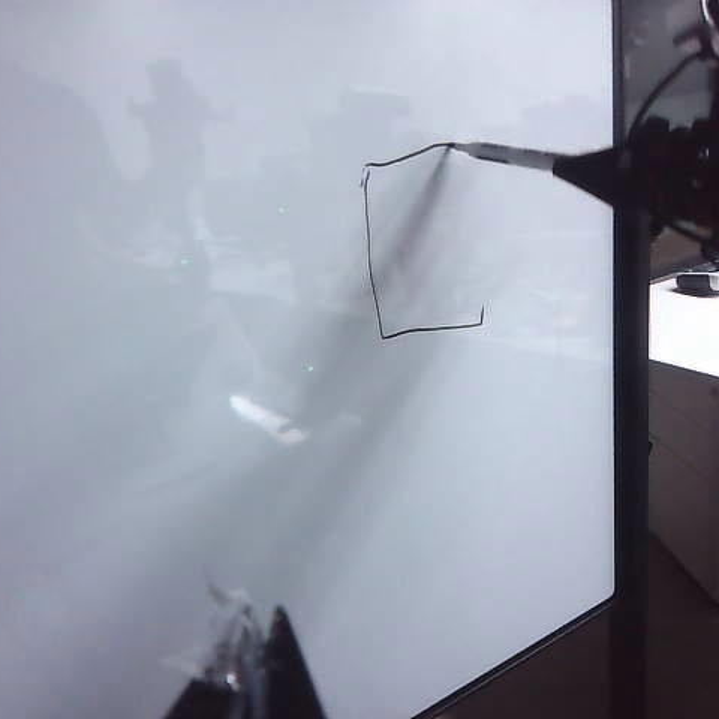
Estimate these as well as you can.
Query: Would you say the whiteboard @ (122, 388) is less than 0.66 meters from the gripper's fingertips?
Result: Yes
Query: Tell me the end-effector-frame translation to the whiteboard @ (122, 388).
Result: 0.128 meters left; 0.154 meters down; 0.318 meters forward
